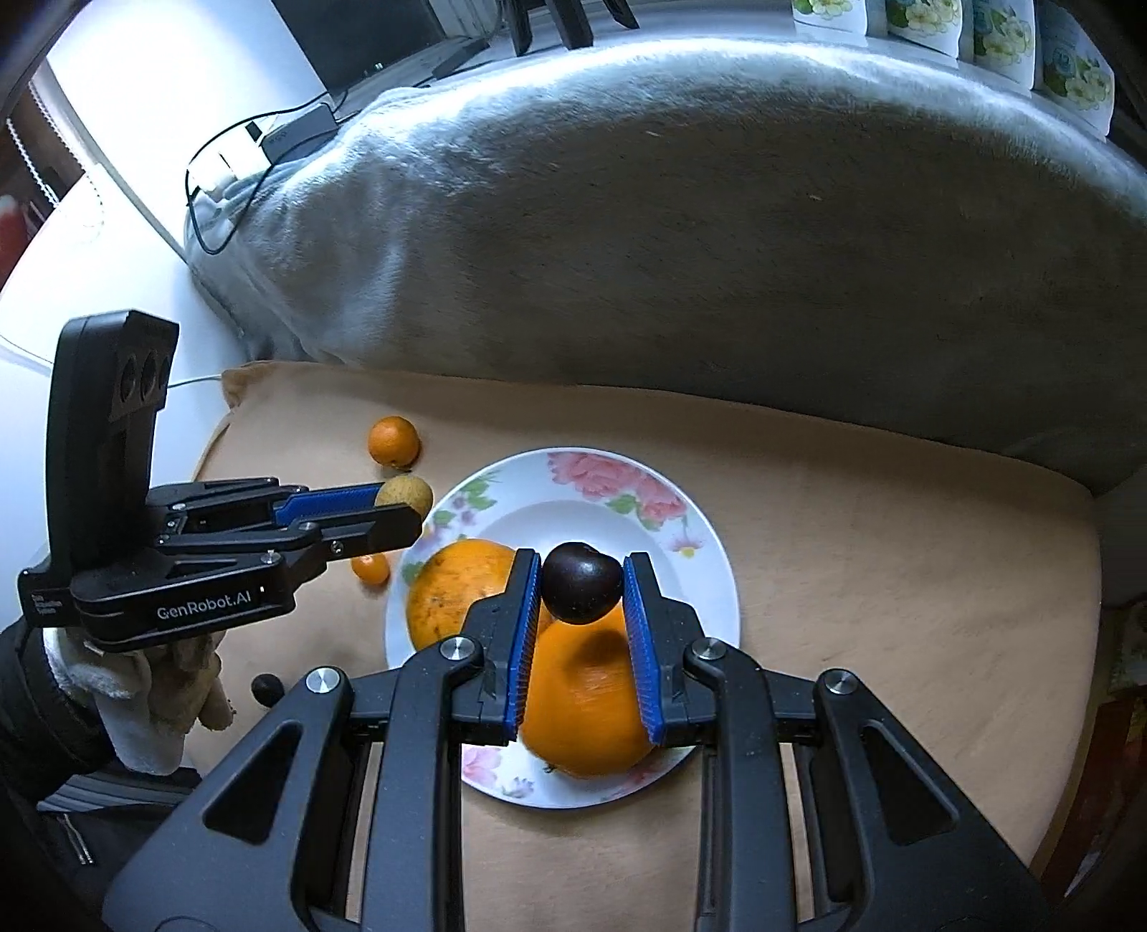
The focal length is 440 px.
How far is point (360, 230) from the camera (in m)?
0.195
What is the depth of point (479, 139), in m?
0.133
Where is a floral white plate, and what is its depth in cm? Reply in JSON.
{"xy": [539, 500], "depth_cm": 23.2}
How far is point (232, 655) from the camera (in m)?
0.269
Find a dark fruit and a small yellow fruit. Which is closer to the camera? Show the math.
Dark fruit: at (579, 577), depth ≈ 11.6 cm
Small yellow fruit: at (403, 490), depth ≈ 18.0 cm
Comparison: 11.6 < 18.0
Answer: dark fruit
